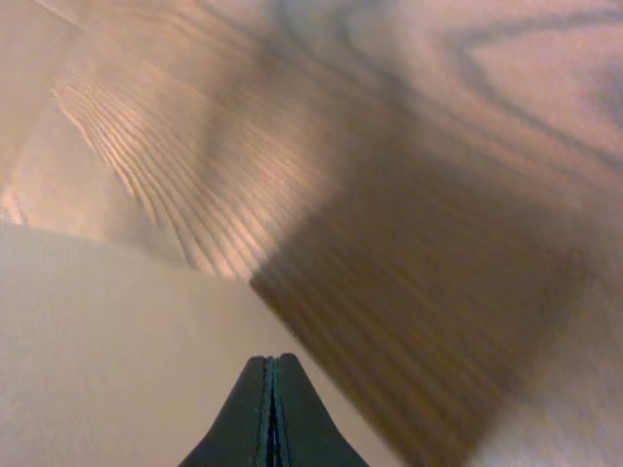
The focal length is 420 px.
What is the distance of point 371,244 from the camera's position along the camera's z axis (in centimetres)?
27.8

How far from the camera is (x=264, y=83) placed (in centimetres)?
37.7

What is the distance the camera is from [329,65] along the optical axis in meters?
0.336

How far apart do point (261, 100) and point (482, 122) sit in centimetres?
19.5

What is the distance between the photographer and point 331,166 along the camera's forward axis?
0.312m

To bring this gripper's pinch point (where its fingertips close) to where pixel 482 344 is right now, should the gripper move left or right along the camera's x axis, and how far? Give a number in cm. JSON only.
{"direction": "right", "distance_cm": 9.7}

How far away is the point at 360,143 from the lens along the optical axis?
0.989 ft

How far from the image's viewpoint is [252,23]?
40.7cm

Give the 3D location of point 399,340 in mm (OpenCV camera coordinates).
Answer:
(51, 63, 254)

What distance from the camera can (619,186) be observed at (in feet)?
0.688

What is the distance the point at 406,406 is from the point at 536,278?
0.323ft

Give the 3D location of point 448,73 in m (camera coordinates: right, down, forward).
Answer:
(0.086, -0.102, 0.274)

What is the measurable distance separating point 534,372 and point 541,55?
0.561ft

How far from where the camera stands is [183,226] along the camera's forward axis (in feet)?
1.314

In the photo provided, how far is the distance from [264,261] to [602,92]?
0.761 ft

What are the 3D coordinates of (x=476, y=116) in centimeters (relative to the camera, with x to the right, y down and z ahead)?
(9.7, -7.0, 25.7)

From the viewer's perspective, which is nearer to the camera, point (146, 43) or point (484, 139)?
point (484, 139)

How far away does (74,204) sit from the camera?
22.02 inches

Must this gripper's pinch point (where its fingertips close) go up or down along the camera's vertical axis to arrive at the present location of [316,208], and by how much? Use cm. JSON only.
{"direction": "up", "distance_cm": 5.3}

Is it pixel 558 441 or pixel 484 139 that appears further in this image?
pixel 484 139

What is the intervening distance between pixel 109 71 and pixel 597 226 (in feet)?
2.013

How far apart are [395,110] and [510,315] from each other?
14.9 centimetres

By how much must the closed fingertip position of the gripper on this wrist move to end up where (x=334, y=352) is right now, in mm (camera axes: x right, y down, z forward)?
(23, 43, 182)

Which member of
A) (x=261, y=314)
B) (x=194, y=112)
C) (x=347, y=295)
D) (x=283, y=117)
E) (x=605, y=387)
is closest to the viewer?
(x=605, y=387)

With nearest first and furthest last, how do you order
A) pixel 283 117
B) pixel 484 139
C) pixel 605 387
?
pixel 605 387, pixel 484 139, pixel 283 117

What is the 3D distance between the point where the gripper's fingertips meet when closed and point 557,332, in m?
0.171

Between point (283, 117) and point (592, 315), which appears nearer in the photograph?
point (592, 315)
